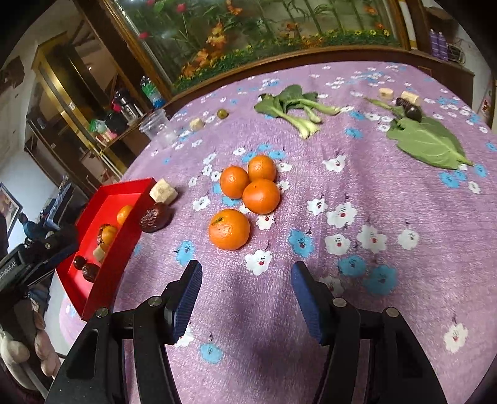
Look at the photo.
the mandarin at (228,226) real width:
3.5 cm
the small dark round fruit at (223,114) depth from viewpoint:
37.3 cm
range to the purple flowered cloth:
12.0 cm
